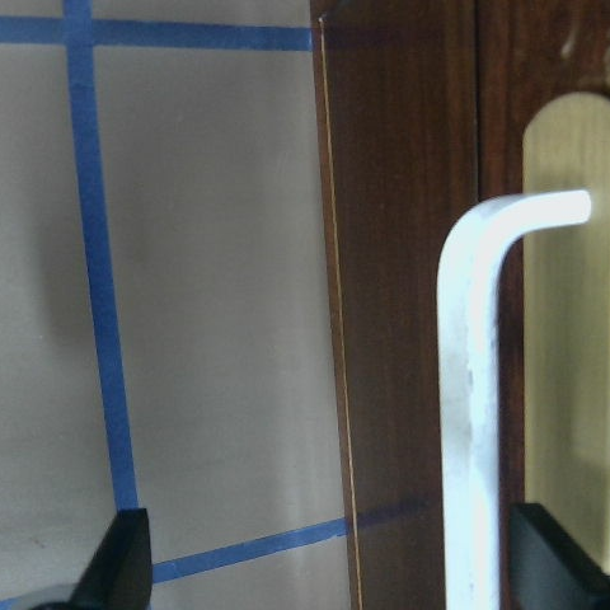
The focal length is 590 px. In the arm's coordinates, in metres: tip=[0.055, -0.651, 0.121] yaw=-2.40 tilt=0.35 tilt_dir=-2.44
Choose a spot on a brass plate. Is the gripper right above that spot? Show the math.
Brass plate: at (577, 319)
Going straight down, the gripper lands at: (218, 402)
Error right in the picture: about 0.049 m
Error up in the picture: about 0.055 m
Picture right, in the arm's axes = (cos(yaw), sin(yaw)) = (cos(-2.40), sin(-2.40)) = (-0.737, -0.675)
Picture up, in the arm's axes = (-sin(yaw), cos(yaw)) = (0.675, -0.737)
Move = error right * picture right + error up * picture up = 0.049 * (-0.737, -0.675) + 0.055 * (0.675, -0.737) = (0.001, -0.074) m
Target = tip + move = (0.055, -0.651) + (0.001, -0.074) = (0.056, -0.725) m
Length of the move = sqrt(0.001^2 + (-0.074)^2) = 0.074 m
Lined up (within 0.02 m)? 0.074 >= 0.02, so no
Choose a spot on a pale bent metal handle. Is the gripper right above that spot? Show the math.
Pale bent metal handle: at (468, 380)
Going straight down, the gripper lands at: (218, 402)
Error right in the picture: about 0.019 m
Error up in the picture: about 0.044 m
Picture right, in the arm's axes = (cos(yaw), sin(yaw)) = (cos(-2.40), sin(-2.40)) = (-0.737, -0.675)
Picture up, in the arm's axes = (-sin(yaw), cos(yaw)) = (0.675, -0.737)
Move = error right * picture right + error up * picture up = 0.019 * (-0.737, -0.675) + 0.044 * (0.675, -0.737) = (0.016, -0.045) m
Target = tip + move = (0.055, -0.651) + (0.016, -0.045) = (0.071, -0.696) m
Length of the move = sqrt(0.016^2 + (-0.045)^2) = 0.048 m
Lined up (within 0.02 m)? 0.048 >= 0.02, so no
